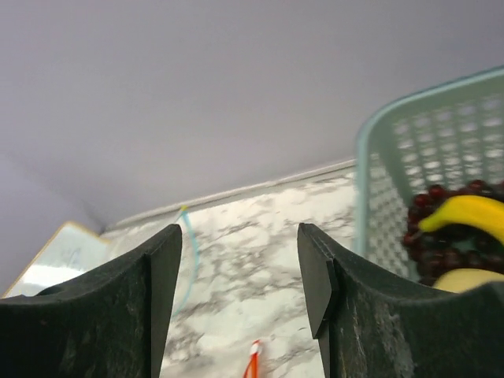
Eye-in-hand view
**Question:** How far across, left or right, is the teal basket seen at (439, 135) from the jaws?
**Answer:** Right by 22.9 cm.

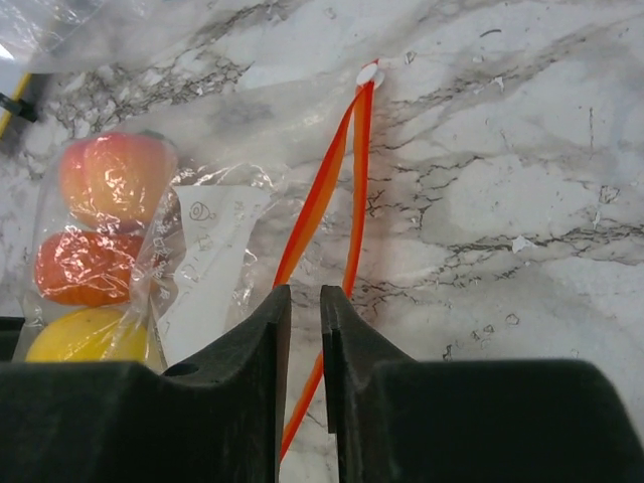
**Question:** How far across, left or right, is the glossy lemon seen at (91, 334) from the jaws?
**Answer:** Left by 14.1 cm.

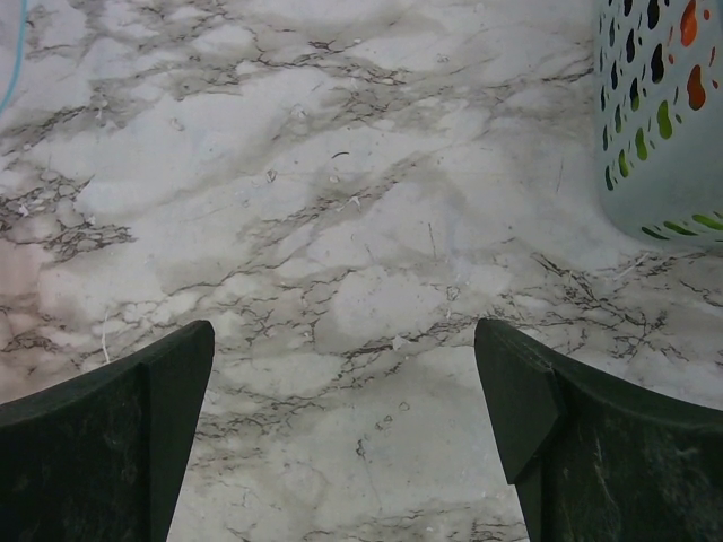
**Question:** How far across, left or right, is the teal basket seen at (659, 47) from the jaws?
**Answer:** Right by 11.7 cm.

